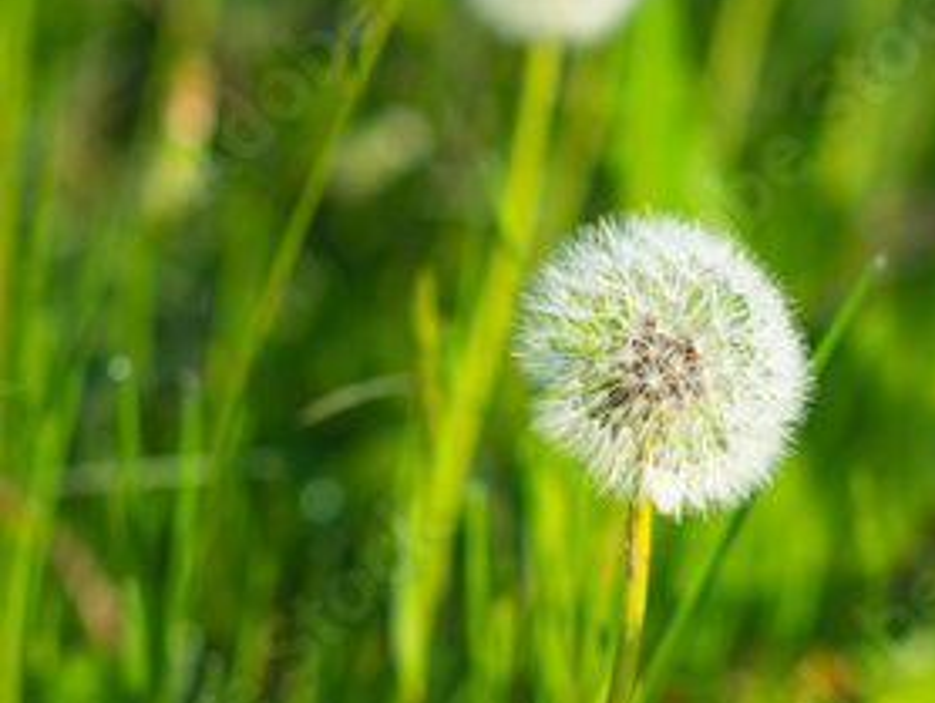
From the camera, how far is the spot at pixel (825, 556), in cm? about 64.5 cm
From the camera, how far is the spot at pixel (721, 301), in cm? about 41.4 cm
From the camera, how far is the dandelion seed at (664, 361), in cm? about 40.9 cm
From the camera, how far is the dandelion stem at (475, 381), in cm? about 56.7 cm
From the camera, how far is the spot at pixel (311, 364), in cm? about 71.5 cm
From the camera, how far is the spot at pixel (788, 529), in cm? about 64.4 cm
